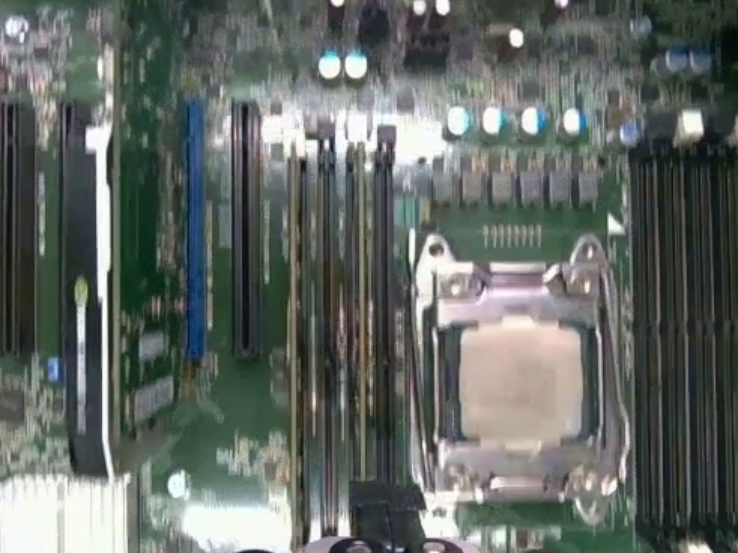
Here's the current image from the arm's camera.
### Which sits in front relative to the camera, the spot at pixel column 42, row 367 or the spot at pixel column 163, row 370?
spot at pixel column 163, row 370

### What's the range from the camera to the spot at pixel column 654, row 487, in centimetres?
21.5

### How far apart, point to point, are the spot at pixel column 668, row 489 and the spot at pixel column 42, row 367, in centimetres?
22.8

